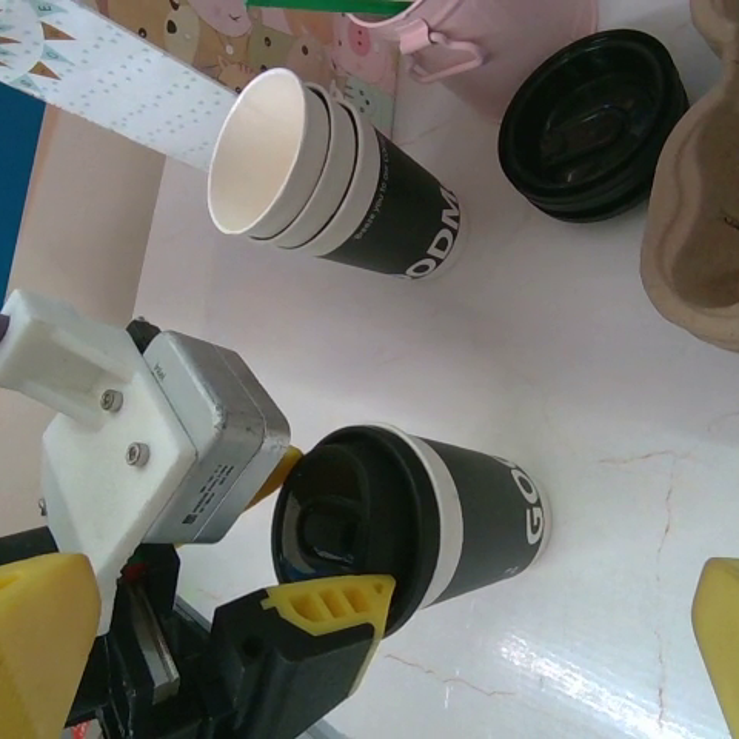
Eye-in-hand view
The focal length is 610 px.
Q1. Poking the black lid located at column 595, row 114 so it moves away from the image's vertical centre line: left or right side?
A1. left

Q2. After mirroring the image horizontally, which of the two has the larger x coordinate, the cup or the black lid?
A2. the cup

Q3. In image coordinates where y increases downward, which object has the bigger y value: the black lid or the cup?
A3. the cup

